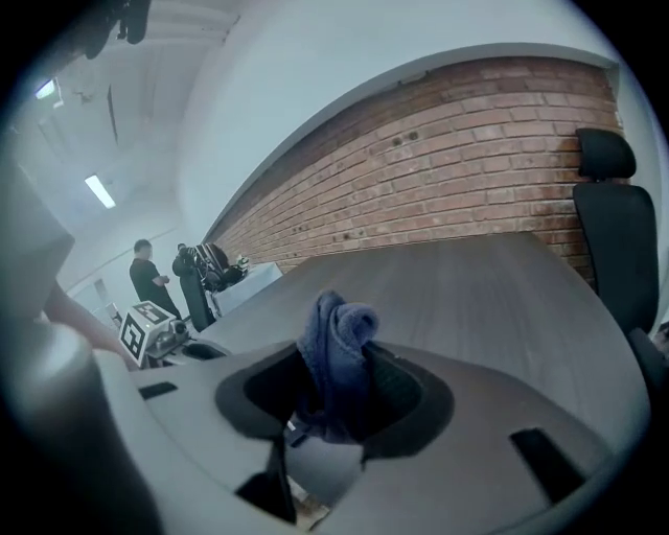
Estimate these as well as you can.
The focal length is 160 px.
Depth of point (277, 312) from the viewer?
1) 20.6 inches
2) 40.6 inches
1) 20.6 inches
What is the depth value of point (438, 182)?
1) 9.9 inches
2) 28.4 inches
3) 14.1 inches
4) 20.0 inches
4) 20.0 inches
Depth of point (287, 336) from the viewer?
1) 15.2 inches
2) 8.0 inches
1) 15.2 inches
Point (409, 258) — depth?
1) 33.4 inches
2) 22.0 inches
2) 22.0 inches
Depth estimate for point (325, 323), please.
1) 1.1 inches
2) 7.2 inches
3) 2.0 inches
4) 3.8 inches
4) 3.8 inches
How much distance lies between point (277, 312) and point (204, 201), point to point?
1) 152.5 inches
2) 284.3 inches
3) 81.8 inches
4) 529.9 inches
3) 81.8 inches
